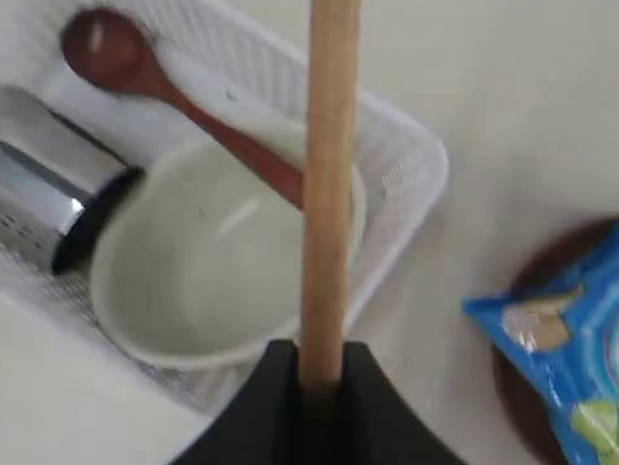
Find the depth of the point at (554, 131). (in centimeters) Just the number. 33.9
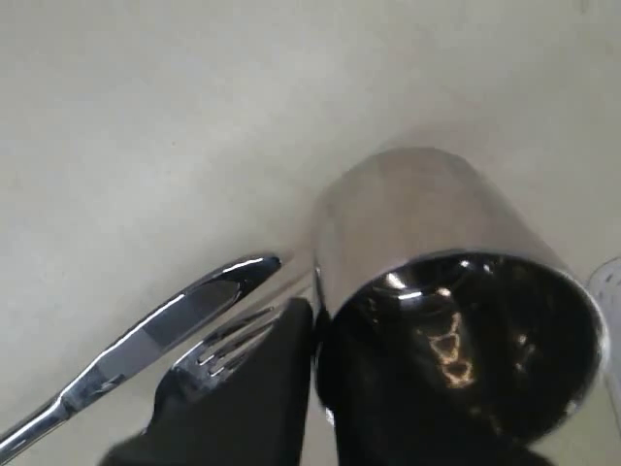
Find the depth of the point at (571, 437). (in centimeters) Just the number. 21.6
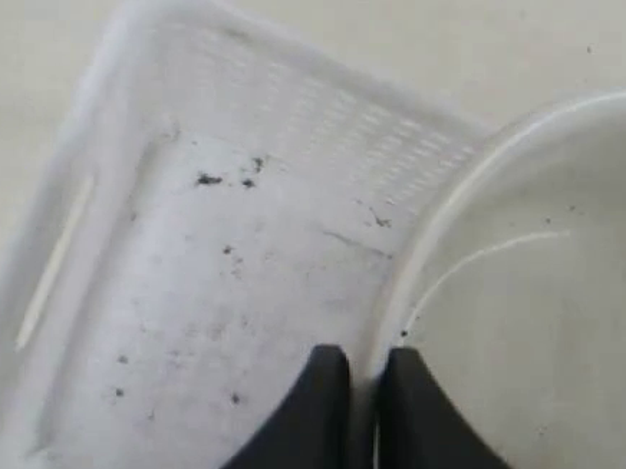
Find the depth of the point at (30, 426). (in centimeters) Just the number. 24.7
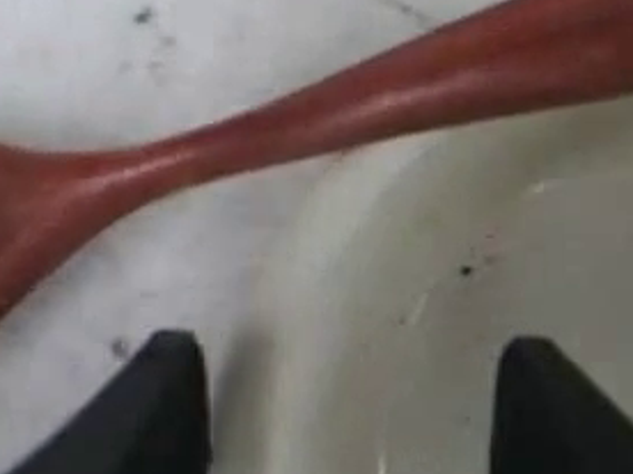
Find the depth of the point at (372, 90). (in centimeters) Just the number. 12.2
